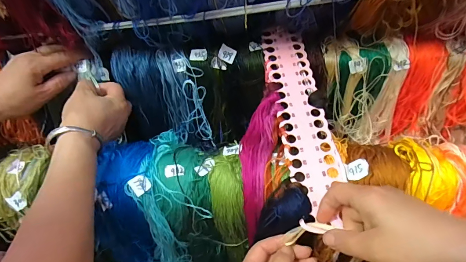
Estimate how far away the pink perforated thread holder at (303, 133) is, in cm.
37.8
